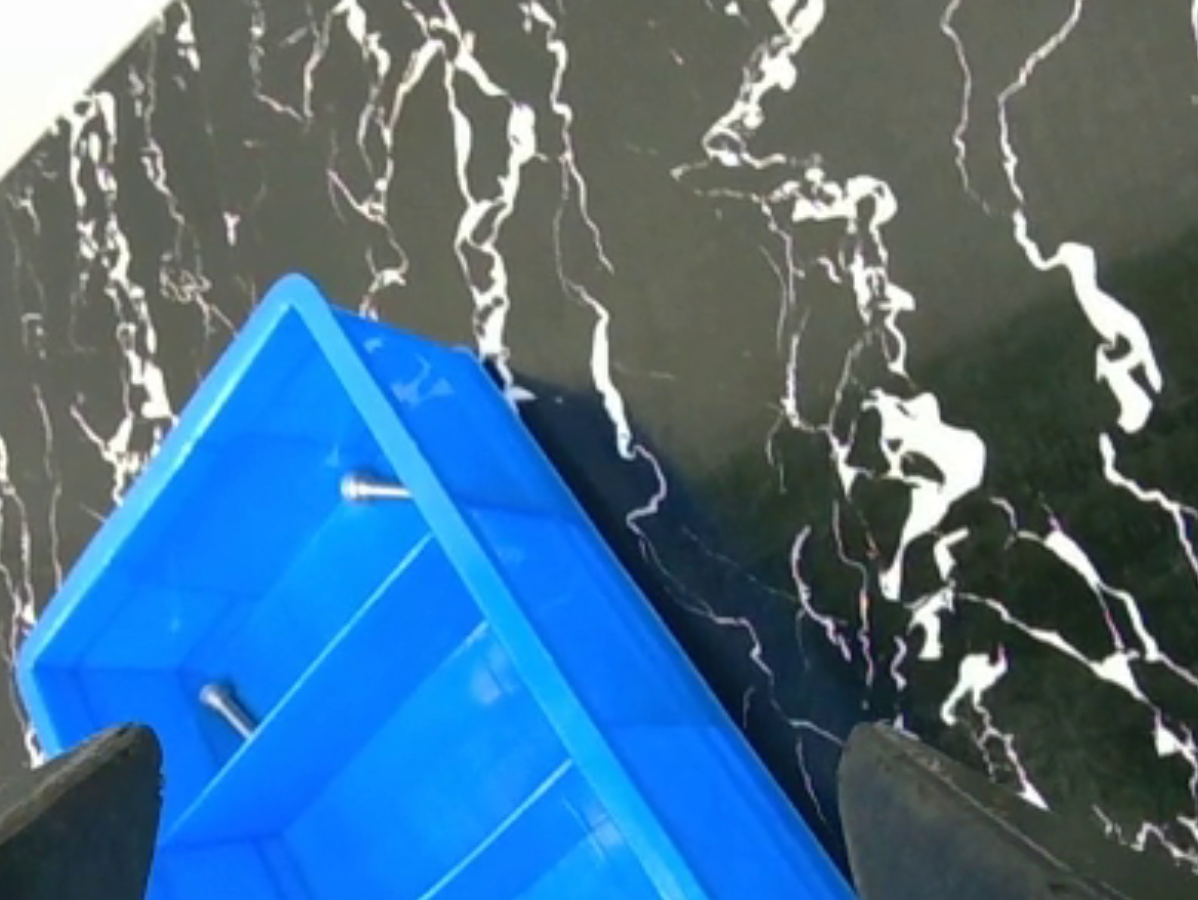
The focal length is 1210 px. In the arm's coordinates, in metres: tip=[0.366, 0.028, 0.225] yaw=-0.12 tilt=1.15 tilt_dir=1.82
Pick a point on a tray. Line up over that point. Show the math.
Tray: at (502, 747)
Where the gripper would land: (1006, 764)
Error right in the image: about -0.164 m
Error up in the image: about 0.007 m
Image right, in the arm's axes = (cos(yaw), sin(yaw)) = (cos(-0.12), sin(-0.12)) = (0.993, -0.120)
Image up, in the arm's axes = (-sin(yaw), cos(yaw)) = (0.120, 0.993)
Move = error right * image right + error up * image up = -0.164 * (0.993, -0.120) + 0.007 * (0.120, 0.993) = (-0.162, 0.027) m
Target = tip + move = (0.366, 0.028) + (-0.162, 0.027) = (0.204, 0.055) m
Length of the move = sqrt((-0.162)^2 + 0.027^2) = 0.164 m
Already lined up (within 0.02 m)? 0.164 >= 0.02, so no
